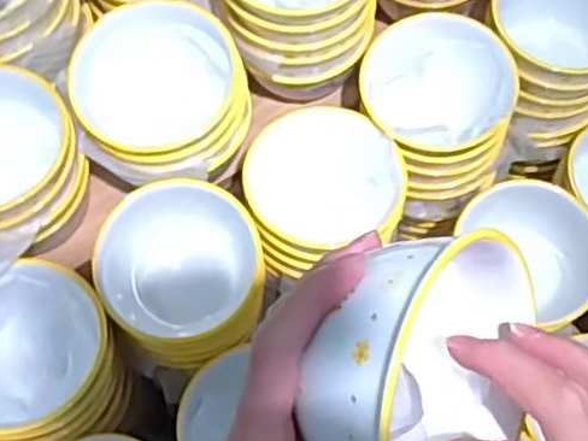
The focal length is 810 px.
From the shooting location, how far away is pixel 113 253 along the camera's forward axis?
0.614 m

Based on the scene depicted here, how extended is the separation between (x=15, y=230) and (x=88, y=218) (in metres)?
0.095

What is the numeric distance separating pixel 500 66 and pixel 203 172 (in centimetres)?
23.8

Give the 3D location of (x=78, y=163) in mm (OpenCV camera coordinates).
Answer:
(-155, -41, 584)

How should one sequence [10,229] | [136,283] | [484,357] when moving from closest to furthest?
[484,357] → [10,229] → [136,283]

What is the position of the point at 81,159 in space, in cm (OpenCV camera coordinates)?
(-15.4, -4.4, 58.6)

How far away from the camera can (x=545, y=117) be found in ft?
2.186

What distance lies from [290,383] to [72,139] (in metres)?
0.340

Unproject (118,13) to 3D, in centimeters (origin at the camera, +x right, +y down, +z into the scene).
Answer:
(-12.3, -14.5, 56.2)

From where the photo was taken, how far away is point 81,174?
590mm

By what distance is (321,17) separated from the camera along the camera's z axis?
55.9cm

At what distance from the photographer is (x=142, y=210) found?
616 millimetres

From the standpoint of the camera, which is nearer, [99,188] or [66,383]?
[66,383]

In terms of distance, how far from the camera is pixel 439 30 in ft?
2.005

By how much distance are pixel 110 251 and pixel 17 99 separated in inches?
5.55

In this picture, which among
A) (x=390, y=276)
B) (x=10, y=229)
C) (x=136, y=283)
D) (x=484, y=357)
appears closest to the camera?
(x=390, y=276)

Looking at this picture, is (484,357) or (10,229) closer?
(484,357)

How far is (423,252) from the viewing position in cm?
29.1

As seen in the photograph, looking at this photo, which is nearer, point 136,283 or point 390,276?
point 390,276

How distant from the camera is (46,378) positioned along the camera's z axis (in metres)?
0.577

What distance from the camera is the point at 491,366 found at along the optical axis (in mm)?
310

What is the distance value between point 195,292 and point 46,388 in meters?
0.127

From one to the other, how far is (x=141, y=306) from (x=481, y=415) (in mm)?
336
